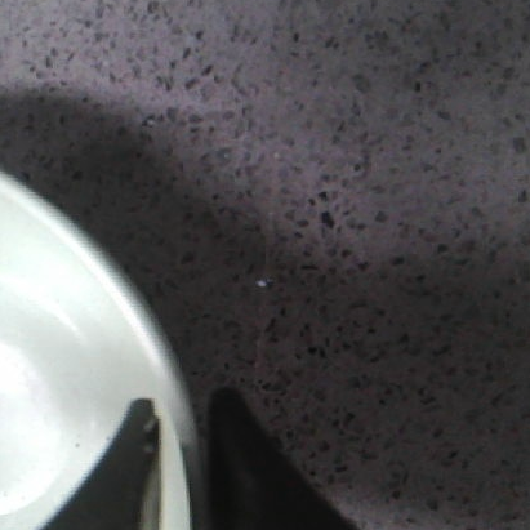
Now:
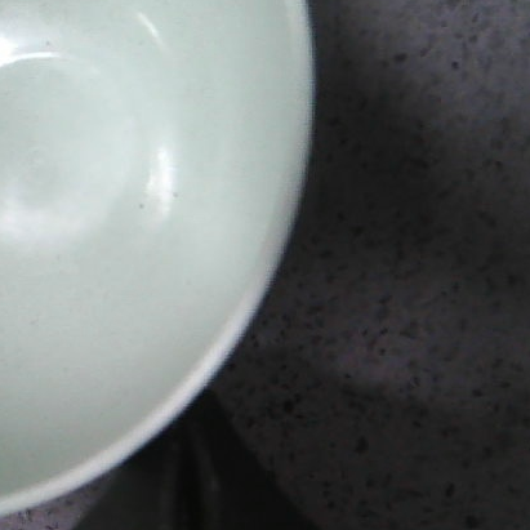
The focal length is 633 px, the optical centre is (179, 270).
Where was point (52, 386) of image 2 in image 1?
out of view
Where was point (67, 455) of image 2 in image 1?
out of view
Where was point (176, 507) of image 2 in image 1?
on the gripper
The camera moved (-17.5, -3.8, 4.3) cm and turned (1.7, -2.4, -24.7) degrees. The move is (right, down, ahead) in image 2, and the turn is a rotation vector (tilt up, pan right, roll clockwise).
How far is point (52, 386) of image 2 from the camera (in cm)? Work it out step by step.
Match in image 1: out of view, so can't triangulate
Depth by eye ~ 12.6 cm
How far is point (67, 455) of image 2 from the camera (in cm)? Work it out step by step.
Match in image 1: out of view, so can't triangulate
Depth by eye ~ 10.3 cm
